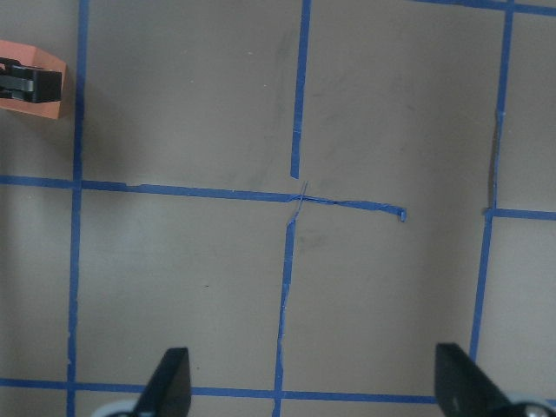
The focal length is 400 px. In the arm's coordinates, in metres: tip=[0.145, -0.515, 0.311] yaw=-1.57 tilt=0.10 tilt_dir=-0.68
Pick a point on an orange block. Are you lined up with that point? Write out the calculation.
Orange block: at (29, 56)
Spot straight below the gripper: (275, 253)
Gap right in the image ≈ -0.230 m
Gap up in the image ≈ 0.204 m
Image right, in the arm's axes = (cos(yaw), sin(yaw)) = (cos(-1.57), sin(-1.57)) = (0.001, -1.000)
Image up, in the arm's axes = (-sin(yaw), cos(yaw)) = (1.000, 0.001)
Move = gap right × image right + gap up × image up = -0.230 × (0.001, -1.000) + 0.204 × (1.000, 0.001) = (0.204, 0.230) m
Goal = tip + move = (0.145, -0.515) + (0.204, 0.230) = (0.349, -0.285) m
Distance to move = √(0.204² + 0.230²) = 0.307 m
Lined up (within 0.02 m)? 0.307 ≥ 0.02, so no
